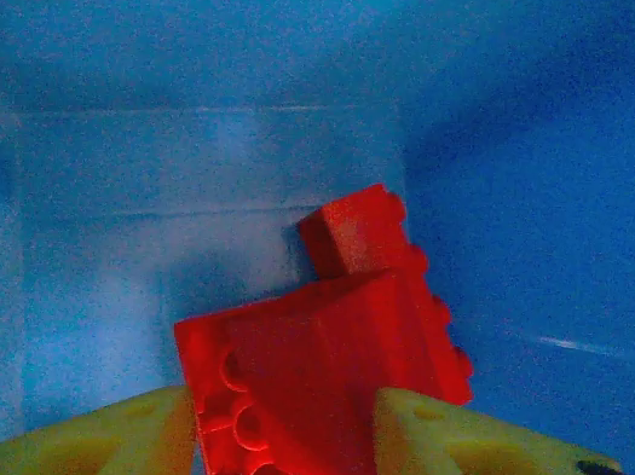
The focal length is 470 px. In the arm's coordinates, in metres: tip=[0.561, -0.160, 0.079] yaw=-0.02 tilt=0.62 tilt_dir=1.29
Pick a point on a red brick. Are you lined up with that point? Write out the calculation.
Red brick: pixel (312, 398)
Spot straight below the gripper: (269, 396)
Gap right in the picture ≈ 0.008 m
Gap up in the picture ≈ 0.001 m
Picture right, in the arm's axes = (cos(yaw), sin(yaw)) = (cos(-0.02), sin(-0.02)) = (1.000, -0.020)
Picture up, in the arm's axes = (-sin(yaw), cos(yaw)) = (0.020, 1.000)
Move = gap right × picture right + gap up × picture up = 0.008 × (1.000, -0.020) + 0.001 × (0.020, 1.000) = (0.008, 0.001) m
Target = tip + move = (0.561, -0.160) + (0.008, 0.001) = (0.569, -0.159) m
Length of the move = √(0.008² + 0.001²) = 0.008 m
Lined up (within 0.02 m)? 0.008 < 0.02, so yes
